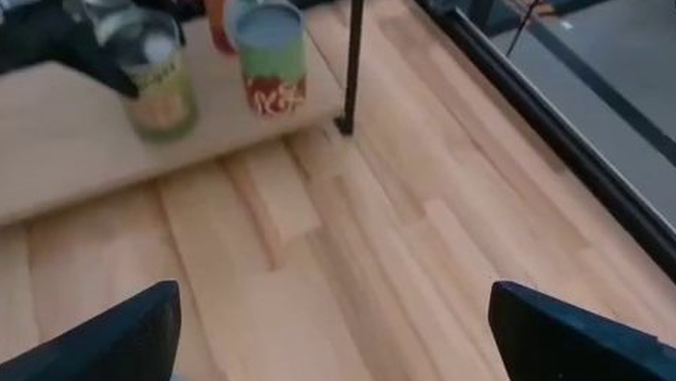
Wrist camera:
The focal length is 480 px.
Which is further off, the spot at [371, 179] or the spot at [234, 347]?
spot at [371, 179]
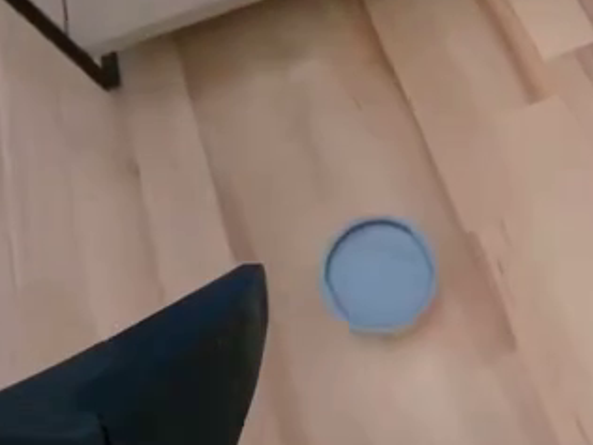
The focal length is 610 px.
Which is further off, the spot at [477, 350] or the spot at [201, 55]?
spot at [201, 55]
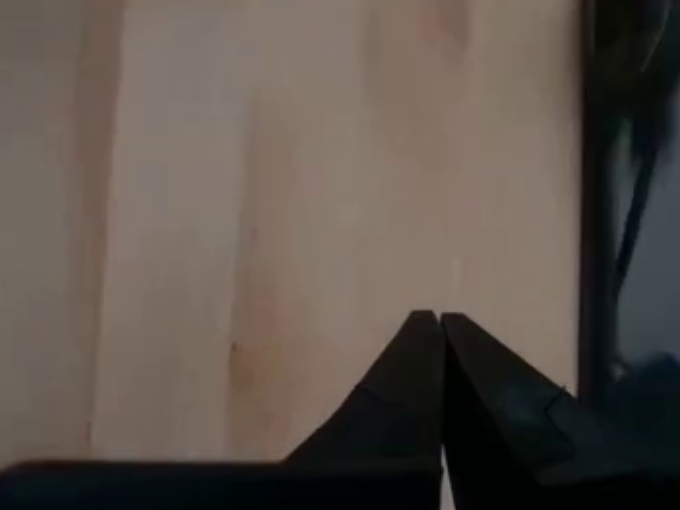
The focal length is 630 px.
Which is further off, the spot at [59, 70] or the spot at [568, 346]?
spot at [568, 346]
